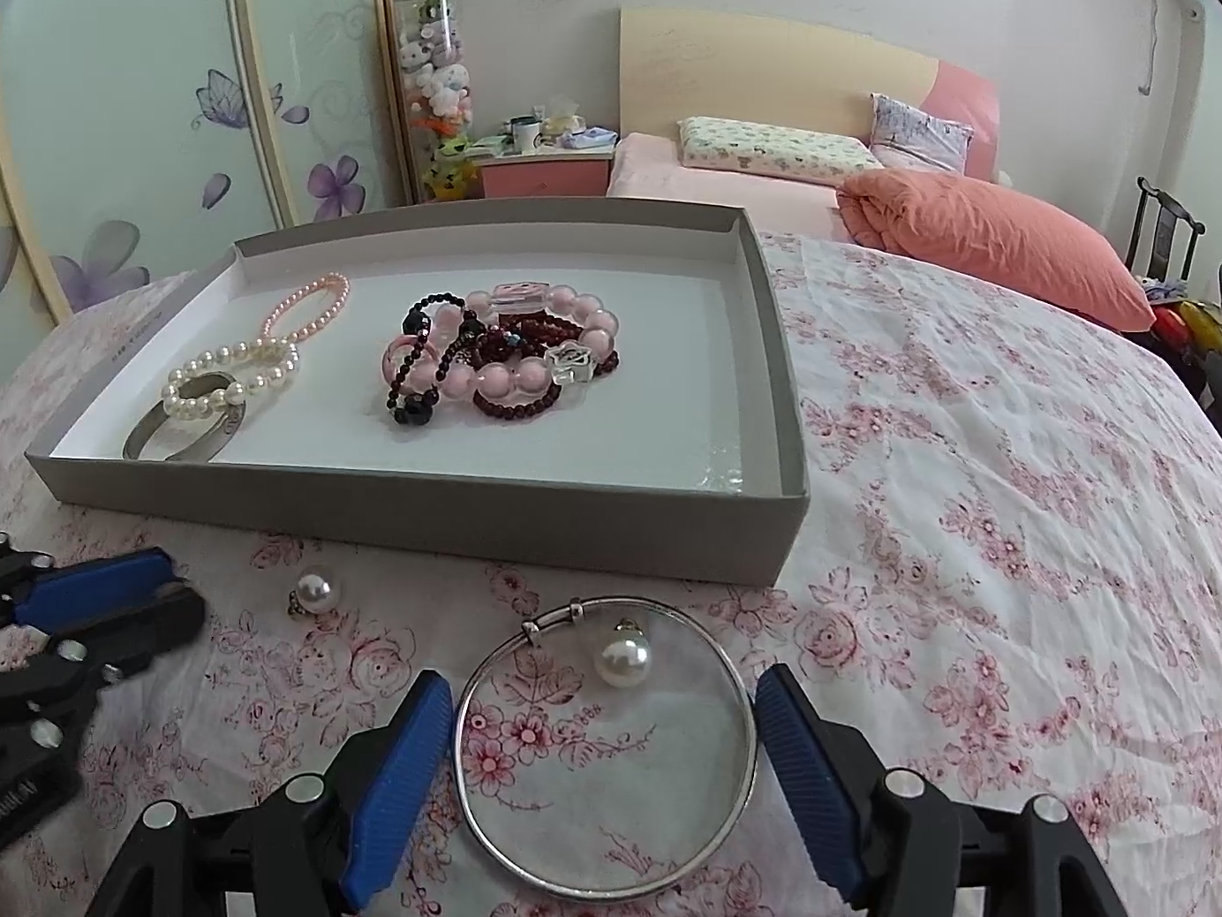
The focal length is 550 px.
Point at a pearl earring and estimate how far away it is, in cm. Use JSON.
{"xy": [622, 664], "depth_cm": 12.5}
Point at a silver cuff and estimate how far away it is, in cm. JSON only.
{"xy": [210, 381], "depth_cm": 19.7}
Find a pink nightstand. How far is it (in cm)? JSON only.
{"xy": [554, 170], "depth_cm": 150.8}
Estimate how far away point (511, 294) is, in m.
0.207
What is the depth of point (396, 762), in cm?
8.3
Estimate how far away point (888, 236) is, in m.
0.858
